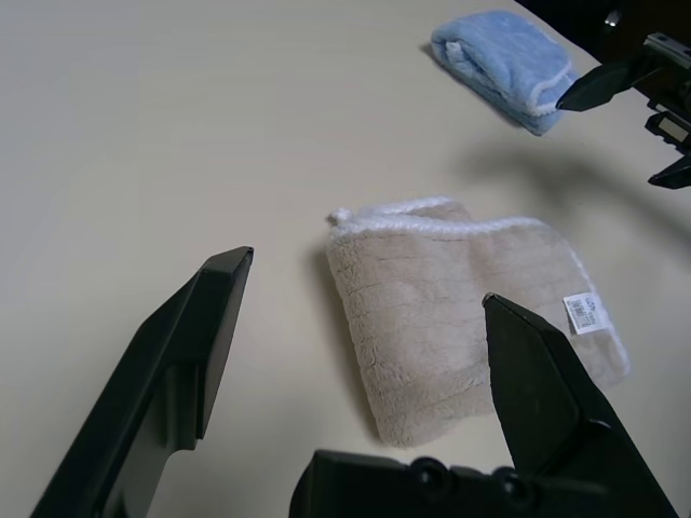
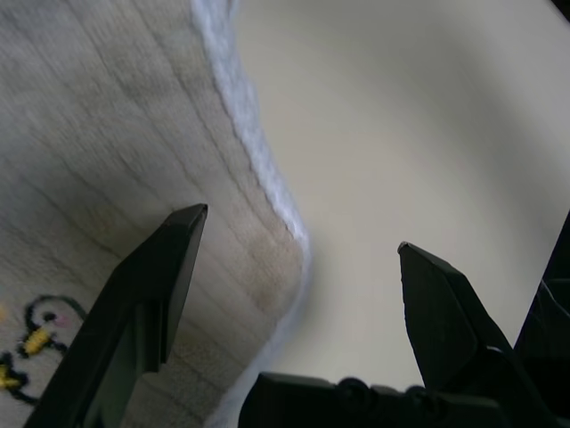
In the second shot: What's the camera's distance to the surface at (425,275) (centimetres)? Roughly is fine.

11 centimetres

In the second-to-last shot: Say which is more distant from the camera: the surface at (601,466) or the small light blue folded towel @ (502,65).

the small light blue folded towel @ (502,65)

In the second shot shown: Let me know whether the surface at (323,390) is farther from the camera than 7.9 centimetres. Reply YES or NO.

NO

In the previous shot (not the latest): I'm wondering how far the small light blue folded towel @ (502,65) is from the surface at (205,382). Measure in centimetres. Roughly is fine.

44 centimetres

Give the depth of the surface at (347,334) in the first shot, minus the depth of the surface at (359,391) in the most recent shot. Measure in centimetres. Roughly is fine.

19 centimetres

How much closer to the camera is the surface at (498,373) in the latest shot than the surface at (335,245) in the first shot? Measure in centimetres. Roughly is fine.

17 centimetres

